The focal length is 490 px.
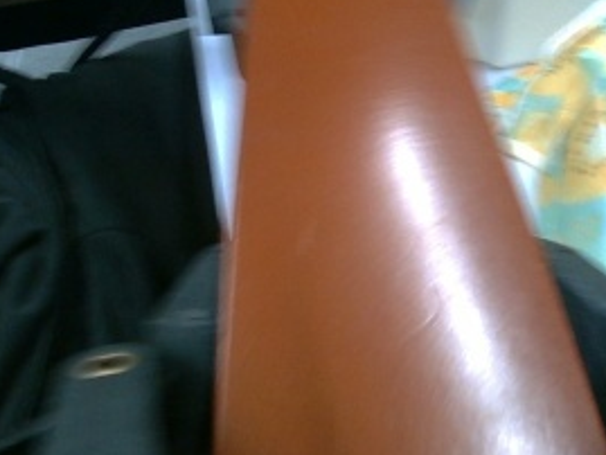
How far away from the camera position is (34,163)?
0.329 meters

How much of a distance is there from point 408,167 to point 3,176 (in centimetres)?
31.0

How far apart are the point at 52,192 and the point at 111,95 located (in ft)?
0.378

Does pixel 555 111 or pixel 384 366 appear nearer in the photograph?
pixel 384 366

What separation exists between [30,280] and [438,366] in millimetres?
289

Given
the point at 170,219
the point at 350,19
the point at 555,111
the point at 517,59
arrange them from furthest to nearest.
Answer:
the point at 170,219, the point at 517,59, the point at 555,111, the point at 350,19

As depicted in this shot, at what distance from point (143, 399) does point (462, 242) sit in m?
0.051

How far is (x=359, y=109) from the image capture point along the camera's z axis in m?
0.090

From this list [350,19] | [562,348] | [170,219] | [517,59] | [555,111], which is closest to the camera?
[562,348]

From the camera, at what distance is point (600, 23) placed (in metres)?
0.230

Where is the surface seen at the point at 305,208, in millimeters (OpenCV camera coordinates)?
(1, -3, 81)

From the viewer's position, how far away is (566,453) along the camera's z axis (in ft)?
0.191

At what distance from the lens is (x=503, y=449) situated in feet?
0.193

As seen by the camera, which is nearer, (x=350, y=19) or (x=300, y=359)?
(x=300, y=359)

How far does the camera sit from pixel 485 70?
277mm

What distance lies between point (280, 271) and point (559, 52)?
0.216m

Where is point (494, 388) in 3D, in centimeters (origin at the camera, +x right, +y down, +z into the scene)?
(2.6, 2.2, 6.3)

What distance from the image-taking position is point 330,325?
0.070 meters

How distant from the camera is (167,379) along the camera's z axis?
7.2cm

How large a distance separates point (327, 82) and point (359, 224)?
0.103 ft

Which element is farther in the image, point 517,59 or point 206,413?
point 517,59

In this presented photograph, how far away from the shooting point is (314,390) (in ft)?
0.214

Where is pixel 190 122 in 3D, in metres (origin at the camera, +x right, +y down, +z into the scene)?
(-0.087, -0.082, 0.393)
